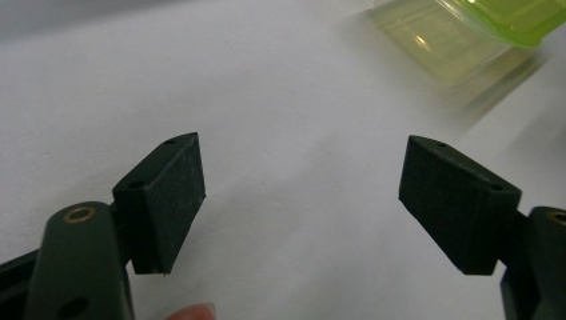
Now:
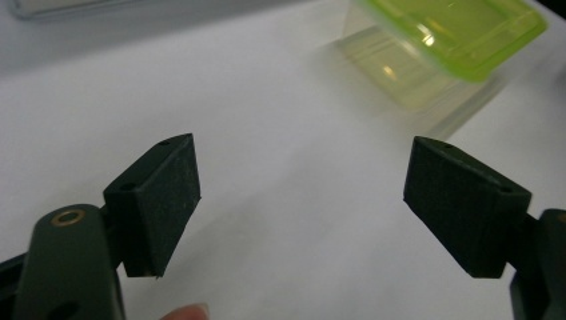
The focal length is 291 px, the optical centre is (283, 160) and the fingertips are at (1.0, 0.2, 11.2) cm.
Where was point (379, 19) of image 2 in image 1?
out of view
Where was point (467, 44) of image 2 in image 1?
[519, 9]
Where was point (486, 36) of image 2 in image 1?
[536, 2]
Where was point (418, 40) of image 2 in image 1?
[463, 4]
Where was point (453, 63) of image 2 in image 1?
[503, 27]
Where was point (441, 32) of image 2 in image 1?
out of view
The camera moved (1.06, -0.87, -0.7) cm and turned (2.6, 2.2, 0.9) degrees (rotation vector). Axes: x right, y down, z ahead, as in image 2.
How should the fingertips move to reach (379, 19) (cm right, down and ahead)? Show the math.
In image 1: out of view, so can't triangulate
Depth by eye ≈ 17.7 cm
Right of the camera = (x − centre x) × depth / focal length = (379 − 283) × 17.7 / 291 = 5.8 cm
Down from the camera = (y − centre y) × depth / focal length = (19 − 160) × 17.7 / 291 = -8.6 cm
From the fingertips = (right, down, depth) − fingertips = (5.8, -8.6, 17.7) − (1.0, 0.2, 11.2) = (4.8, -8.8, 6.5) cm
Between the fingers? no
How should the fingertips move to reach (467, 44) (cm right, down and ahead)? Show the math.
In image 1: (519, 9)
Lens distortion: small
With the camera's turn undone = (519, 9) rotated by (-2.6, -2.2, -0.9) degrees = (494, 26)
Parallax in x = 494 − 467 = 27 px
Pixels from centre = 494 − 283 = 211 px
Depth = (focal length × move right − pixels from centre × move ahead) / parallax = (291 × 1.06 − 211 × (-0.7)) / 27 = (308.46 − (-147.7)) / 27 = 456.16 / 27 = 16.9 cm
Right of the camera ≈ 10.9 cm
Down from the camera ≈ -6.8 cm
From the fingertips = (right, down, depth) − fingertips = (10.9, -6.8, 16.9) − (1.0, 0.2, 11.2) = (9.9, -7.0, 5.7) cm
Between the fingers? no
